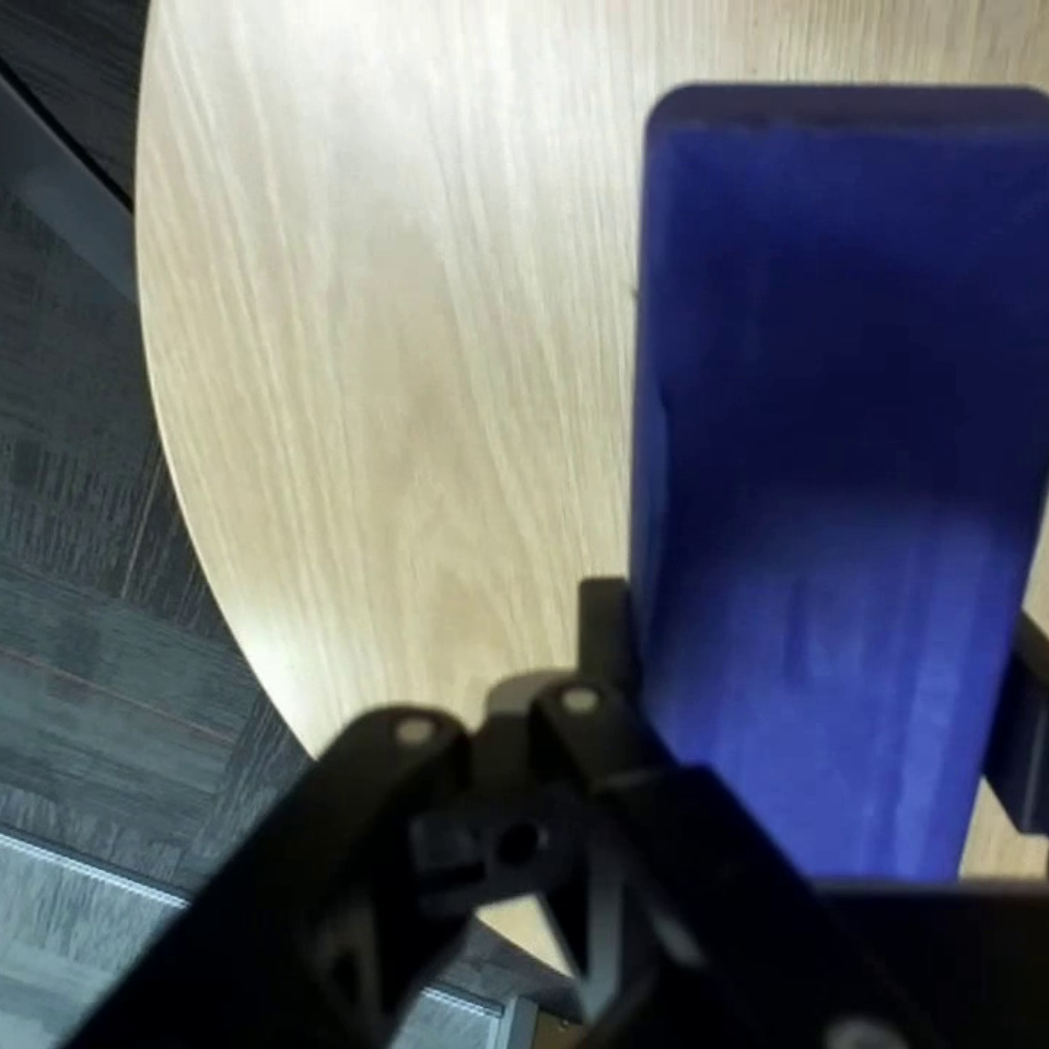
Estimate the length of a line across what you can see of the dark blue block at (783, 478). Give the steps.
Actual span ≈ 4.9 cm
Opposite edges: (634, 472), (1046, 489)
Span in the image = √((1046 - 634)² + (489 - 472)²) = 412 px
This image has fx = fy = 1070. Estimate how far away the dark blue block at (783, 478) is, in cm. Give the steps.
Depth = focal length · actual span / span in the image = 1070 · 4.9 / 412 = 12.7 cm
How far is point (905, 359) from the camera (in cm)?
12.2
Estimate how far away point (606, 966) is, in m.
0.105
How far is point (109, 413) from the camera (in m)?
1.346
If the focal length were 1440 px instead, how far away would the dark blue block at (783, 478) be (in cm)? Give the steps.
Depth = focal length · actual span / span in the image = 1440 · 4.9 / 412 = 17.1 cm
